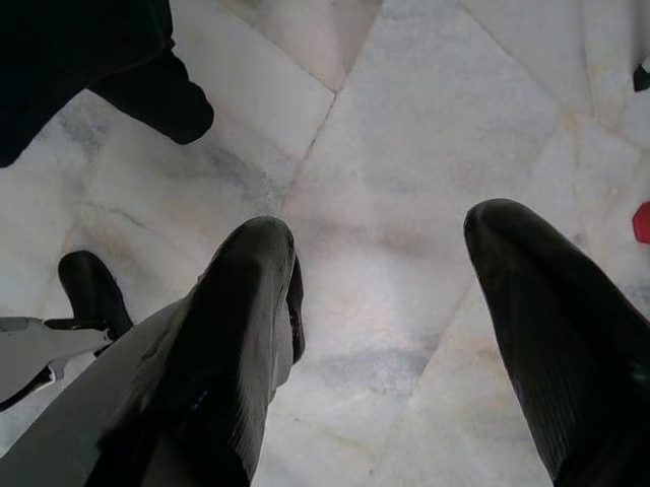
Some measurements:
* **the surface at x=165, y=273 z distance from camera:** 608 mm
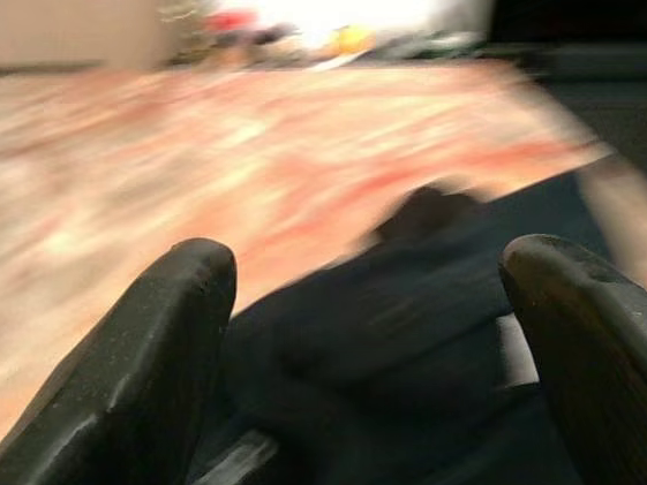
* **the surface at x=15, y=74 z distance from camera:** 915 mm
